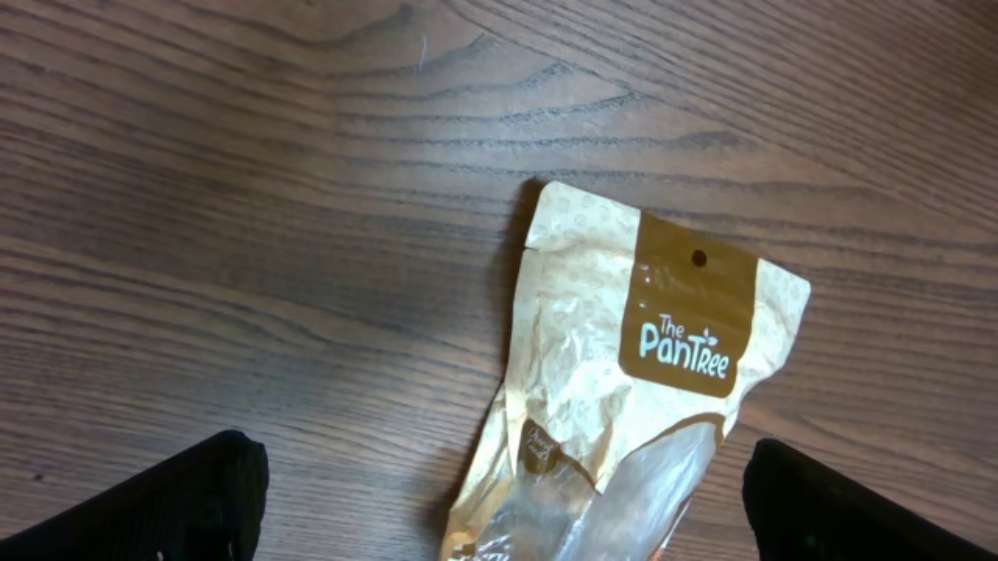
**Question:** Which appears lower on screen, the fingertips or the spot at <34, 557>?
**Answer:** the spot at <34, 557>

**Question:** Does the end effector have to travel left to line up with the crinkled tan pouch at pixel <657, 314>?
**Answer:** no

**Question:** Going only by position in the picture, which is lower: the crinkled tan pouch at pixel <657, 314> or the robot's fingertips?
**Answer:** the robot's fingertips

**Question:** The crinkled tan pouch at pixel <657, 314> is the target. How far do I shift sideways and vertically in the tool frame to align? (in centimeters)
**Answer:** right by 6.3 cm; down by 2.9 cm

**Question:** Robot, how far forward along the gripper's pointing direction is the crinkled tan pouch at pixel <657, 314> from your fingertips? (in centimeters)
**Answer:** approx. 10.6 cm

